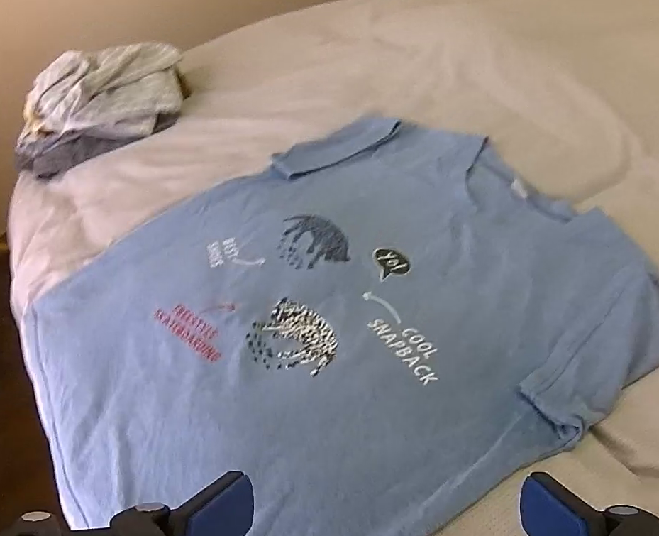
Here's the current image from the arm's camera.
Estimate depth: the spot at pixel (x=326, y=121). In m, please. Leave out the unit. 0.711
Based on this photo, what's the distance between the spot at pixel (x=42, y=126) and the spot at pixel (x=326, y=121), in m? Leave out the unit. 0.453
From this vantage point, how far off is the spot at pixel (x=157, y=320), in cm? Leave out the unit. 48.9
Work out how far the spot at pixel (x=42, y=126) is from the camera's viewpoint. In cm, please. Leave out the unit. 73.6
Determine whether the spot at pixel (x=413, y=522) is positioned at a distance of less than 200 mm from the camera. No.
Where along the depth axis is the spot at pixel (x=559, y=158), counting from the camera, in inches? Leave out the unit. 22.7
